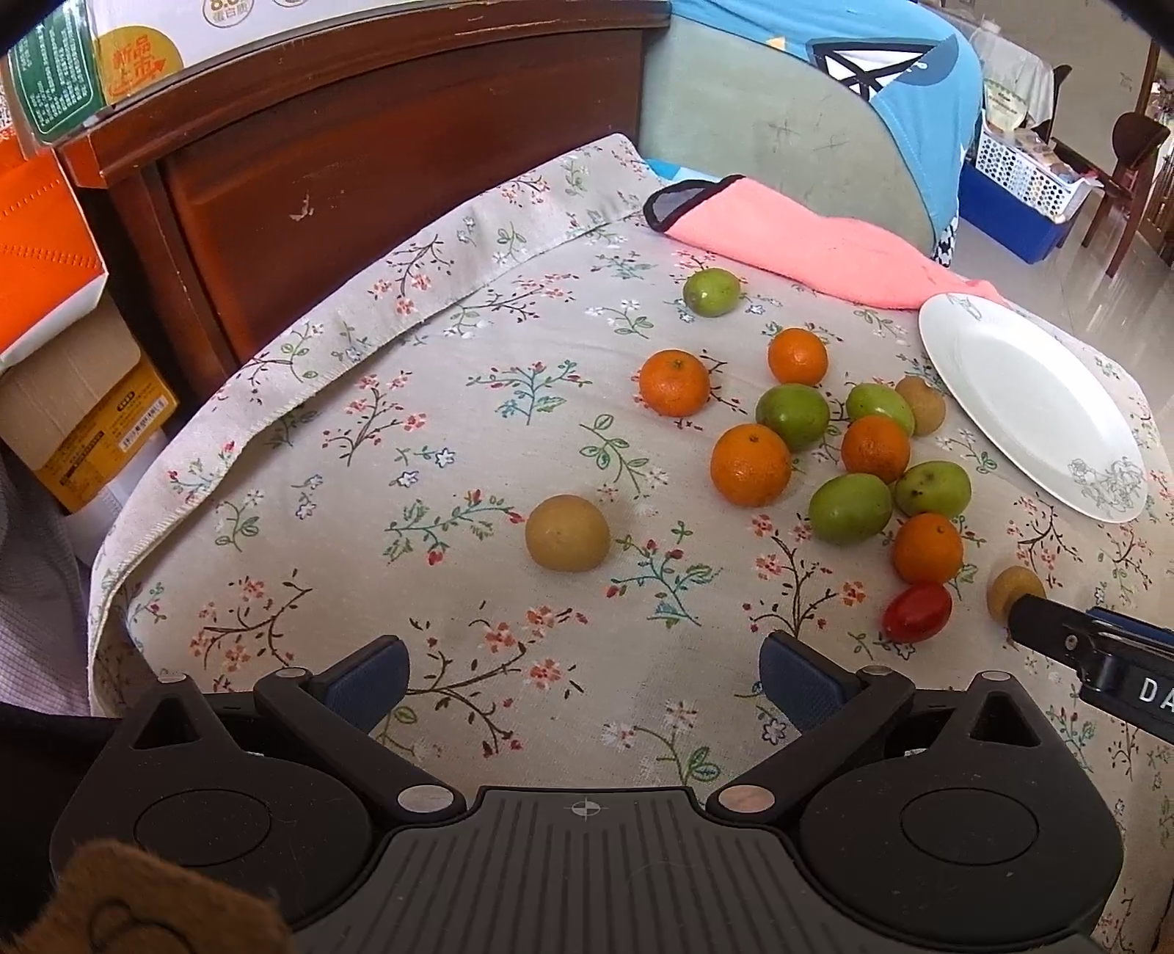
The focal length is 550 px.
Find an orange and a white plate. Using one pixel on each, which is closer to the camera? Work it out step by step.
Orange: at (752, 459), depth ≈ 20.6 cm
White plate: at (1025, 389), depth ≈ 28.2 cm
Depths: 20.6 < 28.2
Answer: orange
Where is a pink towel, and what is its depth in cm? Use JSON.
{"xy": [850, 260], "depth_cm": 32.4}
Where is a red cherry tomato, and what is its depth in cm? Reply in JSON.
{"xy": [919, 614], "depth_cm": 17.7}
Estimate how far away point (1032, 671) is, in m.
0.176
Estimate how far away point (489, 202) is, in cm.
32.6
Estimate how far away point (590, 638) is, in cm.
19.0
